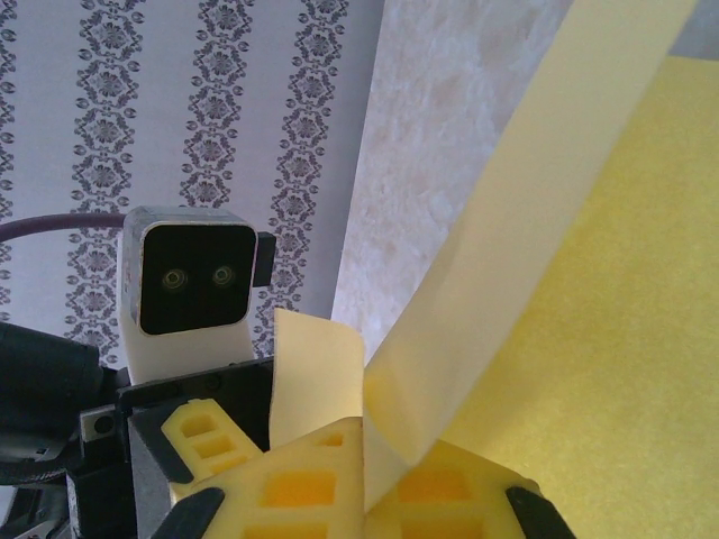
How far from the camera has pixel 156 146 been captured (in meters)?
0.612

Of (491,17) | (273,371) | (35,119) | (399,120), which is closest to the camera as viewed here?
(273,371)

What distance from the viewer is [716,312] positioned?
18.2cm

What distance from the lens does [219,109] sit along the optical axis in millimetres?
628

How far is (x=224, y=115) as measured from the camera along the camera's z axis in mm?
631

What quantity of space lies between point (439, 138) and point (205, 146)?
366 mm

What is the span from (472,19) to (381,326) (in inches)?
12.72

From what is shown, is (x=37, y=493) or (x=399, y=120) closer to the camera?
(x=37, y=493)

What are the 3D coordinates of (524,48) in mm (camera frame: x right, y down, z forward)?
(123, -168, 327)

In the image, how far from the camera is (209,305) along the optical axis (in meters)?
0.167

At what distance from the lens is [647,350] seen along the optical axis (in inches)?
7.75

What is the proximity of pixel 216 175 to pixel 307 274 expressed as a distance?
20.7 cm

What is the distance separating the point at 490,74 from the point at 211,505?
0.384 meters

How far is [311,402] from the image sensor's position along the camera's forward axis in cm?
15.6

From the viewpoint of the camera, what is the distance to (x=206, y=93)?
2.024 ft

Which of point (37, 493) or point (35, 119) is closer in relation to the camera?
point (37, 493)

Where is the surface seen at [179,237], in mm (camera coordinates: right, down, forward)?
(-61, -13, 150)

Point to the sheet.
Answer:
[607, 281]
